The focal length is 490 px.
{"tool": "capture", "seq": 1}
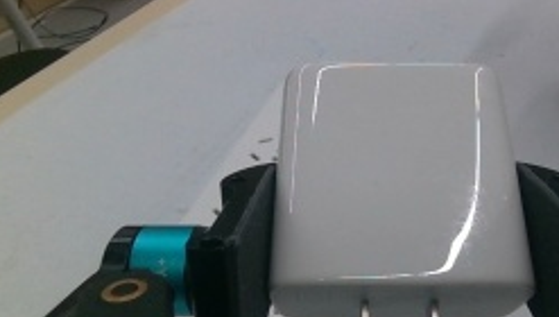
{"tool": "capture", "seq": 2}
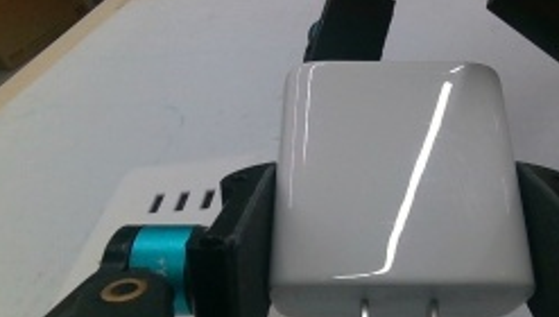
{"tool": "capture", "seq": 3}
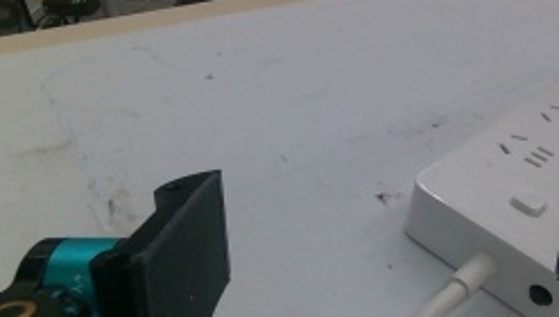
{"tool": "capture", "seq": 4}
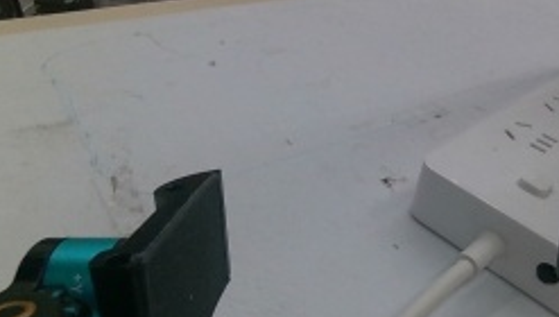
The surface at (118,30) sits 374 mm from the camera.
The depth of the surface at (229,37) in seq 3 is 384 mm.
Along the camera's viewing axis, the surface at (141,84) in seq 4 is 311 mm out.
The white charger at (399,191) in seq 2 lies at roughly 82 mm from the camera.
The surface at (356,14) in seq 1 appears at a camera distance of 445 mm.
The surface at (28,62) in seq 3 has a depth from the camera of 354 mm.
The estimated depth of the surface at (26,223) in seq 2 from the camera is 328 mm.
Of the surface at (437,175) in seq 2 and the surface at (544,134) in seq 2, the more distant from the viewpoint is the surface at (544,134) in seq 2.
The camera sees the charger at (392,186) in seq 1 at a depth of 83 mm.
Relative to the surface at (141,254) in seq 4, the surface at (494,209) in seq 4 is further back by 107 mm.
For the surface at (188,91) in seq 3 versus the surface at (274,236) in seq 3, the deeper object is the surface at (188,91) in seq 3.
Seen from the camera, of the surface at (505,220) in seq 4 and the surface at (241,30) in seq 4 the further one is the surface at (241,30) in seq 4.
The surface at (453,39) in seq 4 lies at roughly 383 mm from the camera.
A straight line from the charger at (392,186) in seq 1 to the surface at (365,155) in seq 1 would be 8 mm long.
